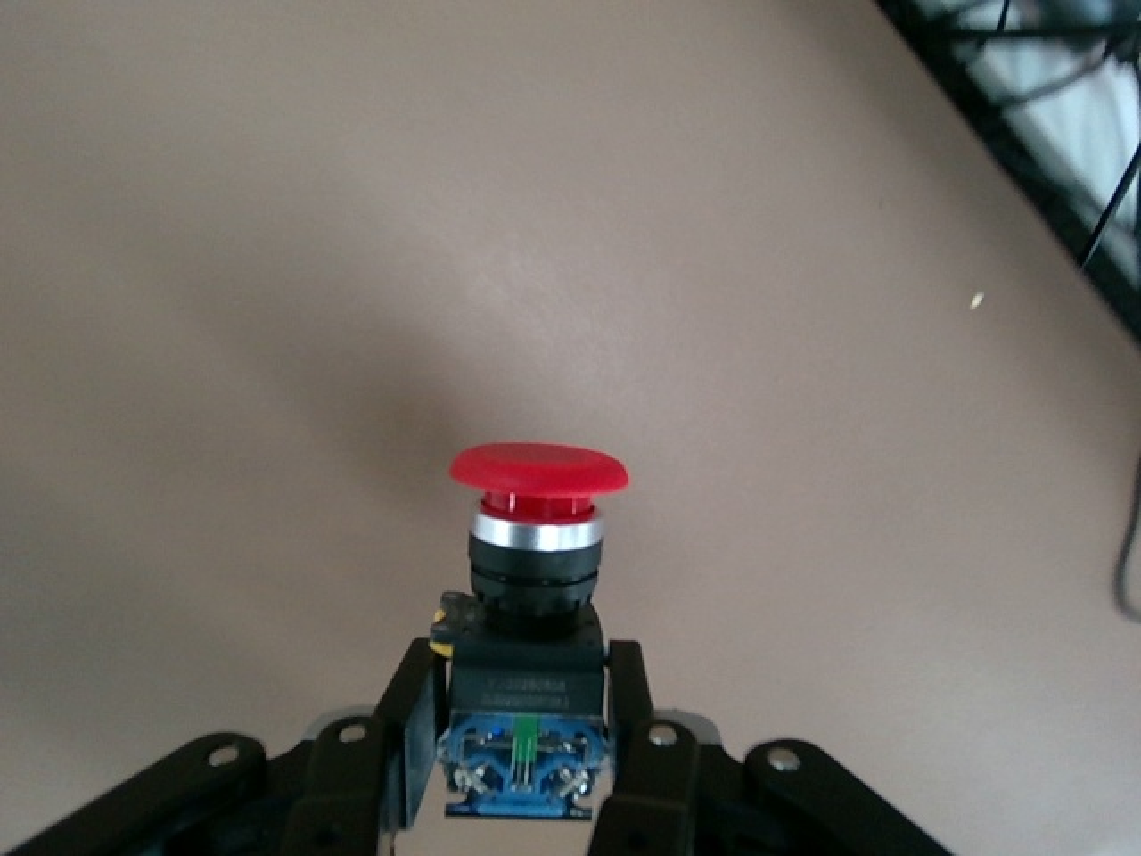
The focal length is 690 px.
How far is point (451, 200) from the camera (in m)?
0.35
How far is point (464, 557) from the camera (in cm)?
38.5
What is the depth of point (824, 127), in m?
0.37
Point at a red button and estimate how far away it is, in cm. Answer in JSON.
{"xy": [537, 482], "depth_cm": 14.2}
